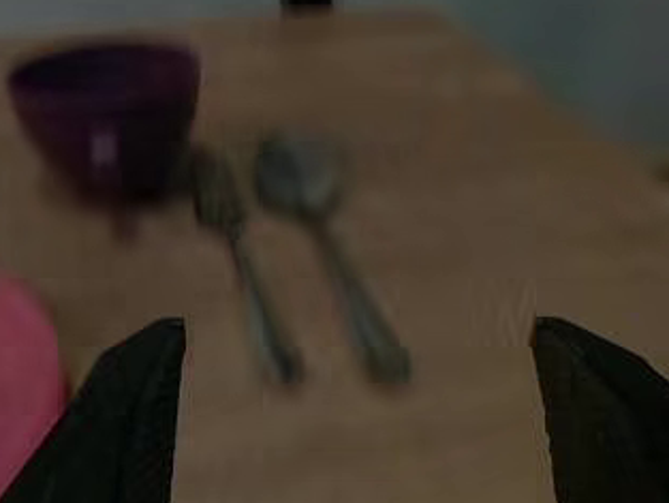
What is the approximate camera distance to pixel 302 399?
277 mm

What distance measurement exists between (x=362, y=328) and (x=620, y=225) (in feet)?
0.421

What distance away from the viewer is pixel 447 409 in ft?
0.878

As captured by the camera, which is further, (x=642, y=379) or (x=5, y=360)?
(x=5, y=360)

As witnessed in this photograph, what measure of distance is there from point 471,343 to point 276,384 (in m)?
0.067

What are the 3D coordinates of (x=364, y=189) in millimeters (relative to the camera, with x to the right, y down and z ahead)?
(14, -29, 414)

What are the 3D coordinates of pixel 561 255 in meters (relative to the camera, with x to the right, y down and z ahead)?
(0.088, 0.002, 0.348)

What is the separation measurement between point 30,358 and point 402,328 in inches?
5.04

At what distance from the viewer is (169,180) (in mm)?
419

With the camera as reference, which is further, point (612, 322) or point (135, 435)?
point (612, 322)

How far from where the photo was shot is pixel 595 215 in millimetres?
379

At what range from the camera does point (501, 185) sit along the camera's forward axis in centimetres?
41.0

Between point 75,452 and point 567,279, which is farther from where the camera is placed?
point 567,279

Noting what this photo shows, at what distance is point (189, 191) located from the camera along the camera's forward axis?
42.4 cm

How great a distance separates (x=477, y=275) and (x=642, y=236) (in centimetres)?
7.4

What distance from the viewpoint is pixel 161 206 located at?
0.411m

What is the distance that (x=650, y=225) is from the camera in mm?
367

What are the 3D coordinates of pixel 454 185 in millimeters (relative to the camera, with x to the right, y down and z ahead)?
(56, -31, 413)

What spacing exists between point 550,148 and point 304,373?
8.56 inches

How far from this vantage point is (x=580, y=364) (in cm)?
9.8

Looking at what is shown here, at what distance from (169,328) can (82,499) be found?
0.031m
